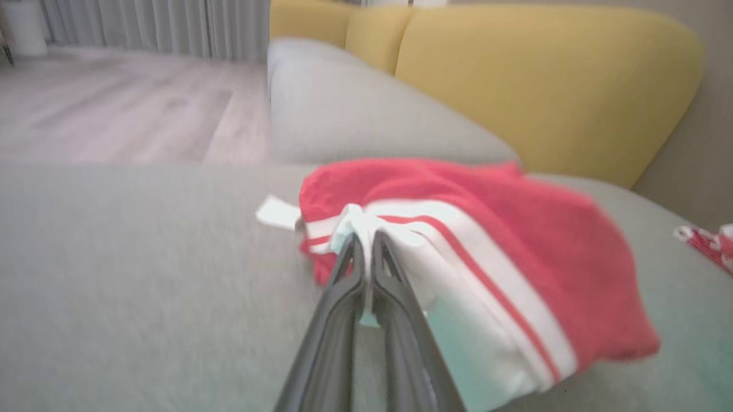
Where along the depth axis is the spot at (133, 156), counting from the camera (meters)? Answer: 0.998 meters.
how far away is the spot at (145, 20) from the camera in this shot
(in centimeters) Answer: 252.2 centimeters.
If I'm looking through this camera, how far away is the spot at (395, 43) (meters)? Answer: 1.459 meters.
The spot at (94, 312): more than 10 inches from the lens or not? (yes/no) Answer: No.
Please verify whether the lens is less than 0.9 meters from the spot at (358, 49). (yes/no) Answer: No.
